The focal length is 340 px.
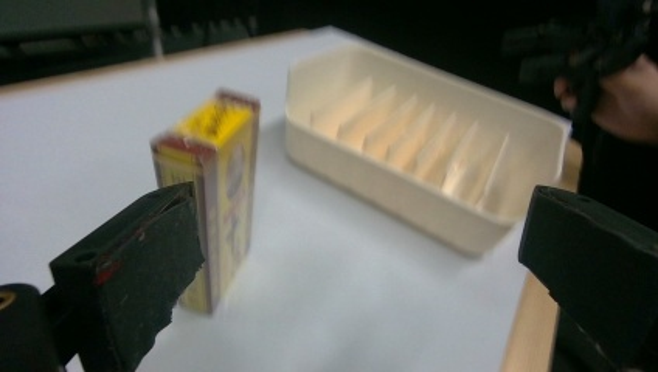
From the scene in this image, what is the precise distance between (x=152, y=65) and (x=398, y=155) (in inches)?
14.41

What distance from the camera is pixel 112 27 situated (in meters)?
1.78

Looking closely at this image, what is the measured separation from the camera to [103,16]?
1.71 metres

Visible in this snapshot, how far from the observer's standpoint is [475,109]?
1.127 feet

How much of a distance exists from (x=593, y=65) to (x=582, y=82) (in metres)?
0.02

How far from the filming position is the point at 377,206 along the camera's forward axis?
0.31 metres

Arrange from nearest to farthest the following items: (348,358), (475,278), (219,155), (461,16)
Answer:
(219,155) → (348,358) → (475,278) → (461,16)

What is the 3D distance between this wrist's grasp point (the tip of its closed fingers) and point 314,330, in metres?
0.13

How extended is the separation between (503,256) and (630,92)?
0.770ft

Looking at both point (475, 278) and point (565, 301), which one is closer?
point (565, 301)

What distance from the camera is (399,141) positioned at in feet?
1.00

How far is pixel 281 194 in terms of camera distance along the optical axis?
1.005 feet

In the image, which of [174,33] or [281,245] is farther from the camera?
[174,33]

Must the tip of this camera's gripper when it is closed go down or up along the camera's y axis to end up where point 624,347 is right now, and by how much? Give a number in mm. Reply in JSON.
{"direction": "down", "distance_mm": 23}

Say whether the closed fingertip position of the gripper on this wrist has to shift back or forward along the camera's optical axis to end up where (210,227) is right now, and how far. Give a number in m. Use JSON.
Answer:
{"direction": "forward", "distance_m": 0.050}

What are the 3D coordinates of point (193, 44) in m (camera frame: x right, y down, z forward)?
(-0.971, -1.017, 2.392)

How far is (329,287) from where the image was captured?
24.0 centimetres

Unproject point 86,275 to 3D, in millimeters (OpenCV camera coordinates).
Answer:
(-40, 15, 56)

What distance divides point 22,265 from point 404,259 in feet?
0.86

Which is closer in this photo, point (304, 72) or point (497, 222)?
point (497, 222)

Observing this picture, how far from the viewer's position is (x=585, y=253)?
0.07 meters

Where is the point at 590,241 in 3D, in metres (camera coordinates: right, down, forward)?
(0.055, 0.011, 0.070)

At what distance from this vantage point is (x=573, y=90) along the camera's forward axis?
1.235ft

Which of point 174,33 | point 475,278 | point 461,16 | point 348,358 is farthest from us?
point 174,33

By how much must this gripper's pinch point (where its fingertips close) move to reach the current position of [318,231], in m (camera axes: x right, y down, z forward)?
(-0.018, 0.030, 0.165)

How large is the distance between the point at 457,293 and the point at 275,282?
13.6cm

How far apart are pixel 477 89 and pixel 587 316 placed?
311mm
